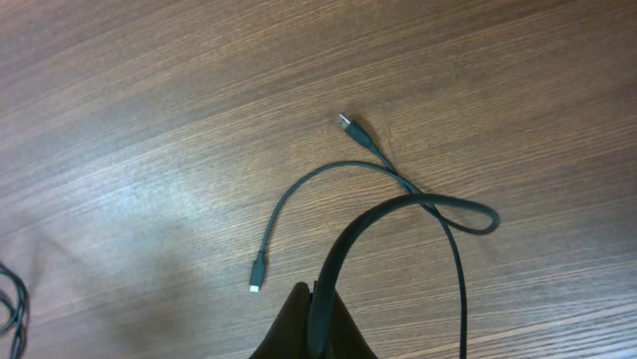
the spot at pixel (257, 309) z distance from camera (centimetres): 31.4
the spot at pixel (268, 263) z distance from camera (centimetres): 31.5
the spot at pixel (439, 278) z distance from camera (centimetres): 28.7
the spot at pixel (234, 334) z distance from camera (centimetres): 31.7
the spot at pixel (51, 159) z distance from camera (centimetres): 36.4
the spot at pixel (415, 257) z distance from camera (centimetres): 29.1
